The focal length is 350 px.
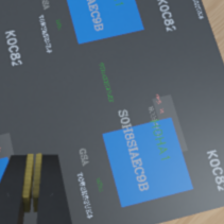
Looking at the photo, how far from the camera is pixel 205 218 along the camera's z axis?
0.22m

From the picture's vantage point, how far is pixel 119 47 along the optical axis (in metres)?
0.20

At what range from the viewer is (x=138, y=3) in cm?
20.3

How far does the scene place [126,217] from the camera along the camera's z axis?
18.5cm

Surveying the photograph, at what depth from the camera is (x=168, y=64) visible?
0.660 feet
